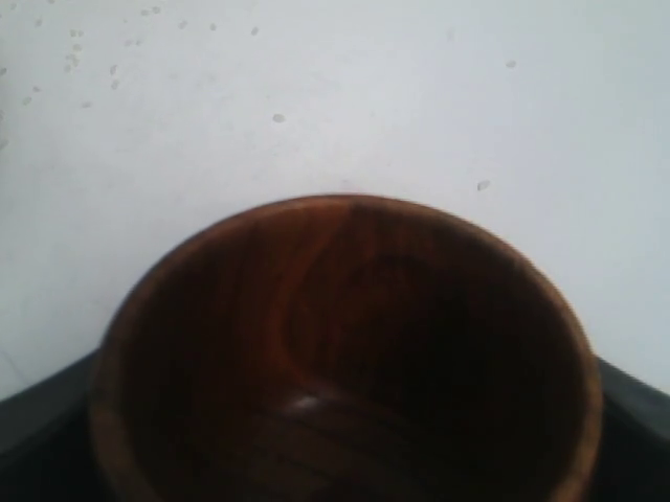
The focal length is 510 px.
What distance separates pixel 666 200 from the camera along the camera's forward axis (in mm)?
160

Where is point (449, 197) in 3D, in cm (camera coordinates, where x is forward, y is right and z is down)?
(16.9, 3.8, -1.1)

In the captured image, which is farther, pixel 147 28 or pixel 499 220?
pixel 147 28

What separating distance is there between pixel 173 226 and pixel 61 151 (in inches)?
2.35

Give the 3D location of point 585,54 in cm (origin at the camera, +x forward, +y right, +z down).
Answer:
(18.7, 9.0, -6.3)

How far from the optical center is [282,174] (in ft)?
0.595

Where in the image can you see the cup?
[345, 346]

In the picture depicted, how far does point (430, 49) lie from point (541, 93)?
4.4 centimetres

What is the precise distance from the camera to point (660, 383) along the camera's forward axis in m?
0.137

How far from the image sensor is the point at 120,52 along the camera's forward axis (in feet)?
0.709

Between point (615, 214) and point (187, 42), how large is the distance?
6.77 inches

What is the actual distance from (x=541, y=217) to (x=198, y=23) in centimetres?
15.7

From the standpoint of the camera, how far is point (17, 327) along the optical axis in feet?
0.548

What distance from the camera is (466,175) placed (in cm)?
17.2

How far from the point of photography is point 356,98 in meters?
0.191

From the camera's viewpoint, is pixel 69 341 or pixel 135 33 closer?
pixel 69 341

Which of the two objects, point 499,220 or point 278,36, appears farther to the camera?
point 278,36

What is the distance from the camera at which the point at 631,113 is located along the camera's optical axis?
17.4 cm
